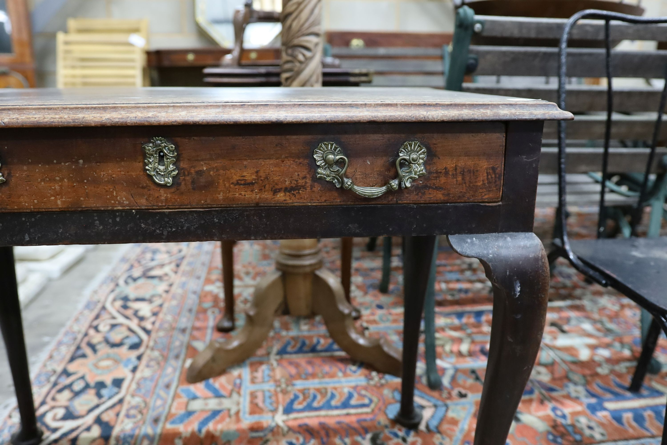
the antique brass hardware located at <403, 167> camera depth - 0.762 metres
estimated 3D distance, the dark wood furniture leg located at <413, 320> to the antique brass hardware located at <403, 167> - 0.414 metres
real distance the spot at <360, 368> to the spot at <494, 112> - 0.739 metres
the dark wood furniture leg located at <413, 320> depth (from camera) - 1.098 metres
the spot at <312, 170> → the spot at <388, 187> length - 0.093 metres
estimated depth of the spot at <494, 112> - 0.745 metres
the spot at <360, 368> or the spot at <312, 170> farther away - the spot at <360, 368>
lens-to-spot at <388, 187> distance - 0.759 metres
